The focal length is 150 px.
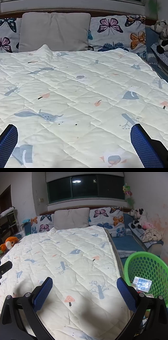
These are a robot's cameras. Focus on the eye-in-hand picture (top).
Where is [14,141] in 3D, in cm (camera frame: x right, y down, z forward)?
(-5.3, 4.5, 9.8)

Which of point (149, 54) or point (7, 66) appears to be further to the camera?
point (149, 54)

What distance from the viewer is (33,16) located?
3.615 feet

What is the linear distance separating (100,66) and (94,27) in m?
0.77

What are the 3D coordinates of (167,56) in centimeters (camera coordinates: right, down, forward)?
(78.5, -25.9, 118.7)

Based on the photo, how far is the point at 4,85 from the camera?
0.37m

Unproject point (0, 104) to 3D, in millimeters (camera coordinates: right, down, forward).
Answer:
(-197, 49, 303)

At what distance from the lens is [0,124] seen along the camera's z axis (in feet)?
0.83

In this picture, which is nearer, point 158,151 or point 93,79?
point 158,151

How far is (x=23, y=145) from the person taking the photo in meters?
0.22

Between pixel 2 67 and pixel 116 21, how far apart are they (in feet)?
3.35

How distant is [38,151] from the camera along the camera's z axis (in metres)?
0.21

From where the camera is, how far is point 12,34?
1080 millimetres

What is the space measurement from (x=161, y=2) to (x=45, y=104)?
1.83m

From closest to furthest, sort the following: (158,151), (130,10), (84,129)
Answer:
(158,151), (84,129), (130,10)

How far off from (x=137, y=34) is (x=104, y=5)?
89.3 cm

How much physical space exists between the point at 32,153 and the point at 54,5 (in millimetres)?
1938

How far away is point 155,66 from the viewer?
4.373 ft

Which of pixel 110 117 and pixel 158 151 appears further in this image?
pixel 110 117

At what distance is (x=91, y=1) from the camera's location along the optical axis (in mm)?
1756

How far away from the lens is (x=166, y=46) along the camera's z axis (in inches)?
47.55

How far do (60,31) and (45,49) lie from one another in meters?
0.61

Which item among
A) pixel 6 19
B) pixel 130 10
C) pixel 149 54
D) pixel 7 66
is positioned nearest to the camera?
pixel 7 66
